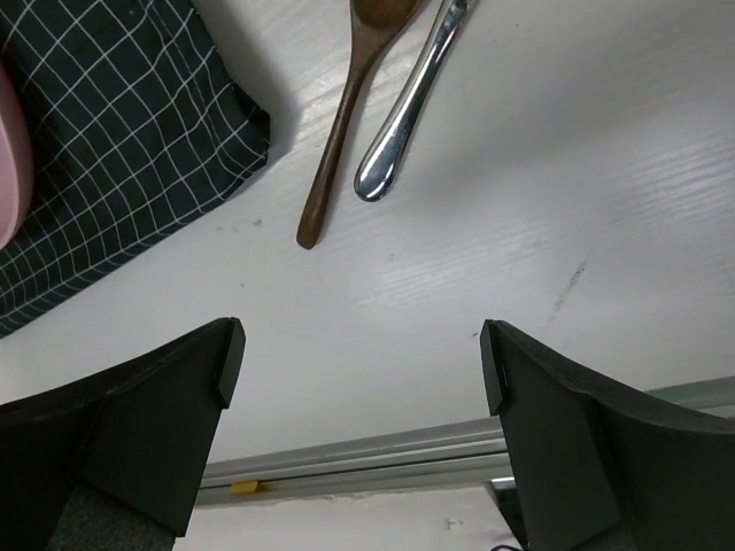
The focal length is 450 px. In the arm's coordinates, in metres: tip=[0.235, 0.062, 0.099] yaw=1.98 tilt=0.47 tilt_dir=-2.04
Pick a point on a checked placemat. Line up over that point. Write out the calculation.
Checked placemat: pixel (146, 137)
Where the gripper would land: (423, 227)
Offset right in the picture: about -0.145 m
Offset up in the picture: about 0.038 m
Picture right, in the arm's axes = (cos(yaw), sin(yaw)) = (cos(1.98), sin(1.98)) = (-0.398, 0.917)
Picture up, in the arm's axes = (-sin(yaw), cos(yaw)) = (-0.917, -0.398)
Move = offset right * picture right + offset up * picture up = -0.145 * (-0.398, 0.917) + 0.038 * (-0.917, -0.398) = (0.023, -0.148) m
Target = tip + move = (0.235, 0.062) + (0.023, -0.148) = (0.258, -0.086) m
Distance to move = sqrt(0.023^2 + (-0.148)^2) = 0.150 m
Lined up to begin with (within 0.02 m)? 0.150 >= 0.02, so no
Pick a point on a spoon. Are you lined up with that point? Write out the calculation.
Spoon: pixel (379, 20)
Where the gripper would land: (423, 227)
Offset right in the picture: about -0.017 m
Offset up in the picture: about 0.090 m
Picture right, in the arm's axes = (cos(yaw), sin(yaw)) = (cos(1.98), sin(1.98)) = (-0.398, 0.917)
Picture up, in the arm's axes = (-sin(yaw), cos(yaw)) = (-0.917, -0.398)
Move = offset right * picture right + offset up * picture up = -0.017 * (-0.398, 0.917) + 0.090 * (-0.917, -0.398) = (-0.076, -0.051) m
Target = tip + move = (0.235, 0.062) + (-0.076, -0.051) = (0.159, 0.011) m
Distance to move = sqrt((-0.076)^2 + (-0.051)^2) = 0.092 m
Lined up (within 0.02 m)? 0.092 >= 0.02, so no
